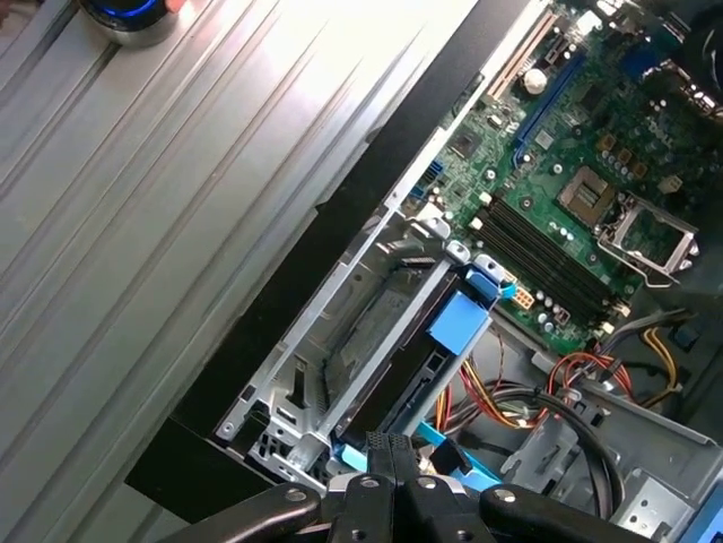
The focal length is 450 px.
[request] Compute the depth of the motherboard located at 588,148 in camera coordinates.
[reply] 37.0 cm.
[request] From the camera's viewpoint, is point 425,514 closer in than point 220,320? Write 1 for yes and 0 for no.
[reply] 1
[request] Find the distance between point 107,410 and the camera.
[reply] 35.4 cm.
[request] Work out how far point 650,39 is from the camera's viewpoint.
[reply] 35.1 cm.
[request] Please give distance of the motherboard located at 588,148 from point 425,514.
[reply] 36.3 cm.
[request] Please report the distance between the lens and point 288,221.
[reply] 36.5 cm.
[request] How far off is point 139,326 from whoever took this picture?
[reply] 35.4 cm.
[request] Find the depth of point 194,221.
[reply] 35.6 cm.
